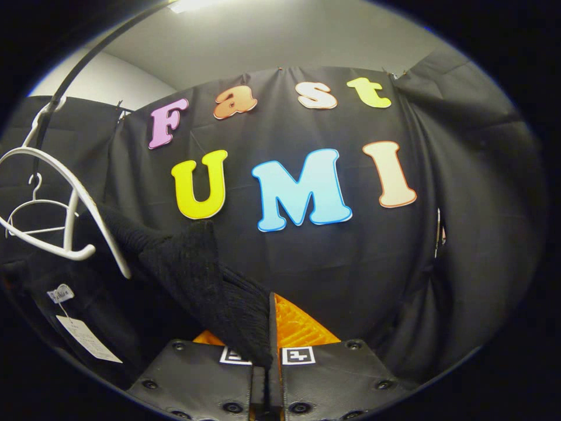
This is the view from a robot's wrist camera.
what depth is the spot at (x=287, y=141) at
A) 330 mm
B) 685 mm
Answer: B)
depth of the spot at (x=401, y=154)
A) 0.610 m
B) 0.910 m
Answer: A)
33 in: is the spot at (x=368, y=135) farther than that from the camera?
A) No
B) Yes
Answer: A)
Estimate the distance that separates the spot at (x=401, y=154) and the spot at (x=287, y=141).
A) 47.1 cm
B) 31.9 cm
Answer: A)
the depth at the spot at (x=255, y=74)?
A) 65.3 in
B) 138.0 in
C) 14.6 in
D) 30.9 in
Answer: D)
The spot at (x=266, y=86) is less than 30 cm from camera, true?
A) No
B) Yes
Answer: A)
